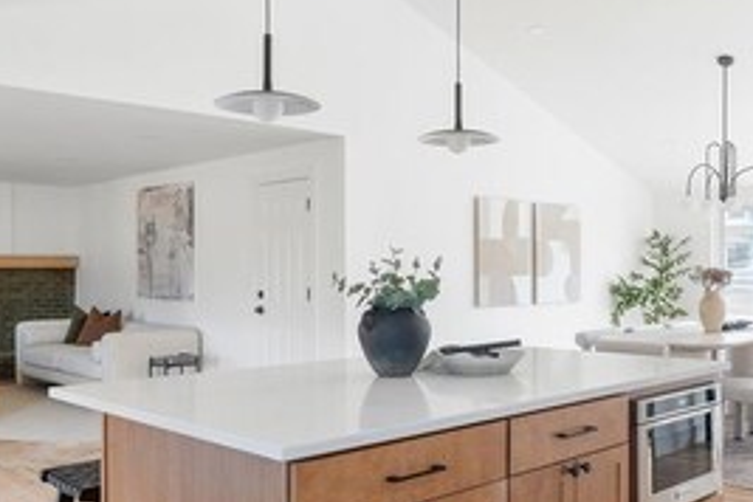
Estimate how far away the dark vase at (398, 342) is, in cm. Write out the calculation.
Endpoints: (357, 334), (431, 334)
True size ≈ 22.5 cm
Size in pixels = 431 - 357 = 74 px
Focal length ≈ 830 px
Depth = focal length · true size / size in pixels = 830 · 22.5 / 74 = 252.4 cm
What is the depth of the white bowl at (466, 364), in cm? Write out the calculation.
Endpoints: (421, 364), (519, 361)
True size ≈ 31.0 cm
Size in pixels = √((519 - 421)² + (364 - 361)²) = 98 px
Depth = focal length · true size / size in pixels = 830 · 31.0 / 98 = 262.6 cm
